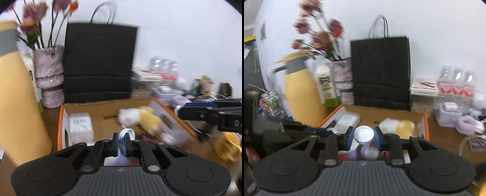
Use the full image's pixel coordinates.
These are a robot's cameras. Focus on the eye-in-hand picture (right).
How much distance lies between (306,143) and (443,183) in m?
0.094

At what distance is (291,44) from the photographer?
2.605 feet

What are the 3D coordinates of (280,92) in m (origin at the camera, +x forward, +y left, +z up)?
(1.341, 1.241, 0.084)

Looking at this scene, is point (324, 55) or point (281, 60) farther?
point (324, 55)

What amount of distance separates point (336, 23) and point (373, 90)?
1.029 feet

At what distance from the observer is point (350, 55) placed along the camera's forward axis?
1.543 feet

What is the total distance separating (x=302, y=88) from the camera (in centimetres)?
33.7

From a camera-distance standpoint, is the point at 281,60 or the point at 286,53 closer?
the point at 281,60

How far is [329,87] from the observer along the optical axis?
55.7 cm

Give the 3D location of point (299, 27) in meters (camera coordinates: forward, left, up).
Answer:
(0.356, 0.276, 0.300)

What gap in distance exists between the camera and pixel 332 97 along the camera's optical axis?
583mm

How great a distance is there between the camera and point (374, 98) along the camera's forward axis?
0.502 m

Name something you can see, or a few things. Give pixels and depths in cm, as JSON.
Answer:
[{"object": "white lid", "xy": [364, 134], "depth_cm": 13.3}]

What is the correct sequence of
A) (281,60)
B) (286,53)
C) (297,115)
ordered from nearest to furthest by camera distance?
(281,60) → (297,115) → (286,53)

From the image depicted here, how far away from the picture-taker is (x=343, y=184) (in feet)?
0.125

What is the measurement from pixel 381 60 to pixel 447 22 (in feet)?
1.129

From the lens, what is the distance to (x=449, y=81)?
38.3cm

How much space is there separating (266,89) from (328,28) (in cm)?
230.9
